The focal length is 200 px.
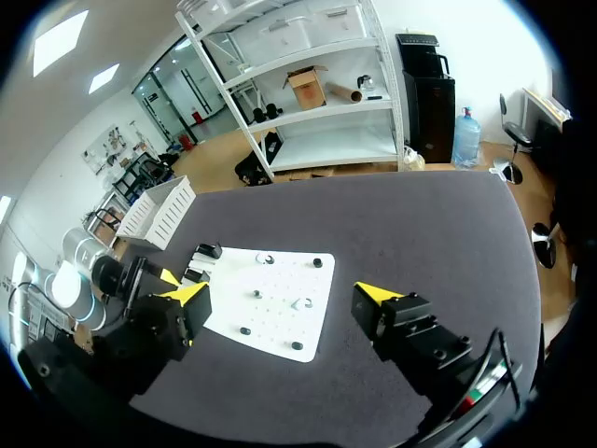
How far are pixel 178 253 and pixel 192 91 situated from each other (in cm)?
406.7

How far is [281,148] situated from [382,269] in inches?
71.55

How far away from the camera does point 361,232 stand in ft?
0.969

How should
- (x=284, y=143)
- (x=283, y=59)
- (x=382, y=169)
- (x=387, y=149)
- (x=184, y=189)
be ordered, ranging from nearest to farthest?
(x=184, y=189) < (x=283, y=59) < (x=387, y=149) < (x=382, y=169) < (x=284, y=143)

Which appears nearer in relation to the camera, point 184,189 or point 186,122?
point 184,189

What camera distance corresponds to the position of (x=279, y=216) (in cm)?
38.9

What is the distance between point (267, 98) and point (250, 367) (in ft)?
6.333

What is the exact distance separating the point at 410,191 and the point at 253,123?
1444mm

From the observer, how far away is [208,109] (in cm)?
338.1

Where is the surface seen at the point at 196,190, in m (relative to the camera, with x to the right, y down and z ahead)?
(-1.209, -0.355, 2.432)

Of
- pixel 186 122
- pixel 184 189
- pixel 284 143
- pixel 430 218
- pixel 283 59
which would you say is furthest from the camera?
pixel 186 122

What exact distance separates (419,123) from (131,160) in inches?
209.41

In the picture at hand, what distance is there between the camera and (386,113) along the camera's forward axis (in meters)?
1.426

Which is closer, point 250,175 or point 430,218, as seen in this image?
point 430,218

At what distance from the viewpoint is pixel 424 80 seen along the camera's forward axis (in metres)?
0.829

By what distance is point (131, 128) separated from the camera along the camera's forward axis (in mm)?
3257

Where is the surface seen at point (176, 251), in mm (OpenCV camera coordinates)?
(-284, 88, 448)

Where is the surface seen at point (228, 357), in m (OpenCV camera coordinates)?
(-0.089, 0.211, 0.234)

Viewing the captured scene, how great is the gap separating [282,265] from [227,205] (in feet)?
0.844

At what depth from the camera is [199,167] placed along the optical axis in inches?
117.17

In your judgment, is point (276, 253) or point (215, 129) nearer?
point (276, 253)

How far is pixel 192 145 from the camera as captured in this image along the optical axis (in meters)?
4.120

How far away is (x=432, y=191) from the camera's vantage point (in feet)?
0.934
